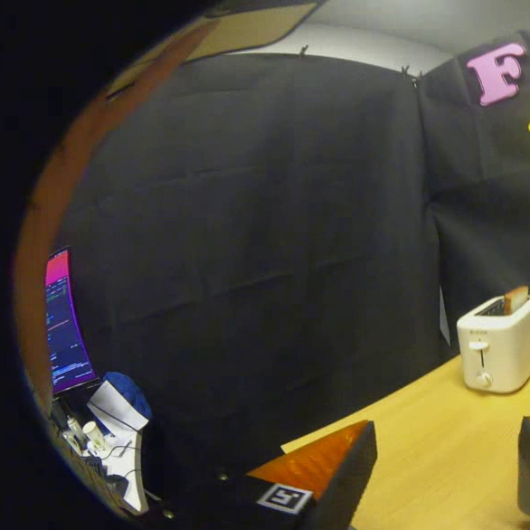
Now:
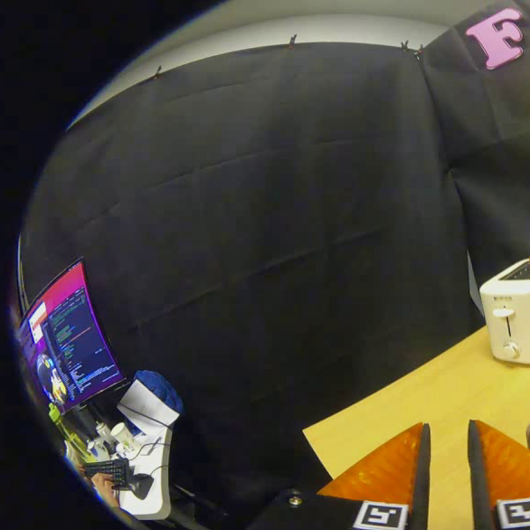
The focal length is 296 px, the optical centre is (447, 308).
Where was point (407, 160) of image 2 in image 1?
[392, 191]
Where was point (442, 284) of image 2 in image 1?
[414, 317]
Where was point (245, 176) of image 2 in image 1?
[237, 190]
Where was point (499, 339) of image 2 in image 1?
[473, 369]
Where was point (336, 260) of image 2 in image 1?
[315, 284]
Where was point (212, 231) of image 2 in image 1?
[199, 242]
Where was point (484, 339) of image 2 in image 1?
[456, 369]
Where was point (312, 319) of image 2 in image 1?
[287, 340]
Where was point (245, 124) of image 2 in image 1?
[245, 135]
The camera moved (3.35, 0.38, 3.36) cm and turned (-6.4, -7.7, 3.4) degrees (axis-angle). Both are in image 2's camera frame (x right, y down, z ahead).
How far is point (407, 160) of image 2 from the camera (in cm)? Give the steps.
Match in image 1: (392, 191)
Lens distortion: too large to triangulate
Depth by eye: about 80.7 cm
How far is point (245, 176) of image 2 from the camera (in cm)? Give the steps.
Match in image 1: (237, 190)
Lens distortion: too large to triangulate
Depth by eye: about 54.8 cm
